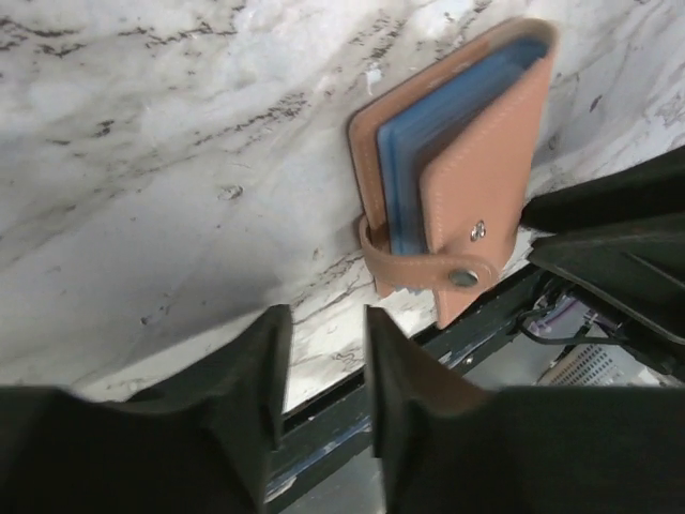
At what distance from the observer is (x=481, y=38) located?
0.14 m

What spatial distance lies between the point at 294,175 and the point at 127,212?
4.7 centimetres

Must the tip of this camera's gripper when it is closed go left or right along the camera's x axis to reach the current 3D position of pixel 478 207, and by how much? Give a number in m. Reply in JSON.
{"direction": "right", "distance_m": 0.053}

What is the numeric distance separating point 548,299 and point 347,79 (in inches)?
15.30

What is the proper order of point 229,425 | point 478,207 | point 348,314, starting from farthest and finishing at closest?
point 348,314 → point 478,207 → point 229,425

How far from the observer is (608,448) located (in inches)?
1.21

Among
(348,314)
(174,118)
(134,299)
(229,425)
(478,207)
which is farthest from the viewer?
(348,314)

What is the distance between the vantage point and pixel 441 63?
0.13 metres

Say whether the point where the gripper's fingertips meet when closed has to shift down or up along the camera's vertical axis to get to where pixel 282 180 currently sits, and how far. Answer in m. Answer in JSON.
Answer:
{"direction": "up", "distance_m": 0.043}

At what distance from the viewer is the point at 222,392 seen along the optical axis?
7.3 centimetres

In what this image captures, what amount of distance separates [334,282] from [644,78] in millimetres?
232

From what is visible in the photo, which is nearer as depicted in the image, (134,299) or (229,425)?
(229,425)

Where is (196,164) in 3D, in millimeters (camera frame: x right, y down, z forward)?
(-37, -24, 103)

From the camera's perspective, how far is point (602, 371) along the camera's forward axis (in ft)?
2.94

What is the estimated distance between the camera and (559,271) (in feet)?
0.61

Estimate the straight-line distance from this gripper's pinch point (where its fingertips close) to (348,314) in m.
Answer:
0.05

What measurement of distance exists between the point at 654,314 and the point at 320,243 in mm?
151

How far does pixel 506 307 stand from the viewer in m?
0.38

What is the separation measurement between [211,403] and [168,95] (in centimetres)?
6.4

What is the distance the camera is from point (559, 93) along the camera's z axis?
195 millimetres

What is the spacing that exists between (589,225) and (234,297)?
168mm

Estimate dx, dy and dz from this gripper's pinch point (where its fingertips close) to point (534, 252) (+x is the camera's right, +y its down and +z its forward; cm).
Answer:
(8.9, -2.3, 3.3)

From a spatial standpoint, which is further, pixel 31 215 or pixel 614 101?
pixel 614 101

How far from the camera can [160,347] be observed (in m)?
0.14

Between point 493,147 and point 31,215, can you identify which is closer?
point 31,215

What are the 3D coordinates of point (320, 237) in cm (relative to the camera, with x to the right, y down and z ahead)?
(-0.9, -0.9, 15.1)

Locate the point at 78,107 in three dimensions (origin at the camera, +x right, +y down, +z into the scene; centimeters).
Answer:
(-5.1, -3.0, 8.0)
